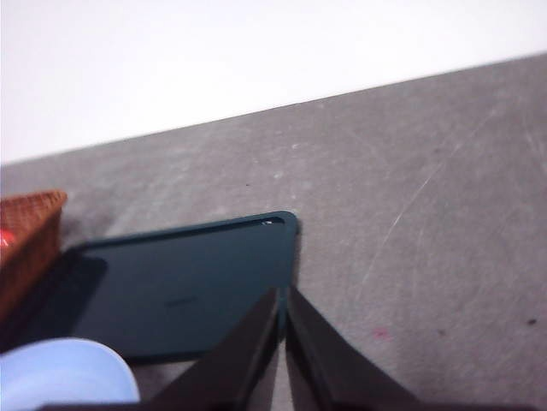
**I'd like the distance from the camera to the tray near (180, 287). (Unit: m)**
0.341 meters

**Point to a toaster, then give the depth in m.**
I don't see any toaster in this image.

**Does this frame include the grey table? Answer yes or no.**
yes

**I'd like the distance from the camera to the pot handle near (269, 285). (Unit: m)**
I can't spot any pot handle.

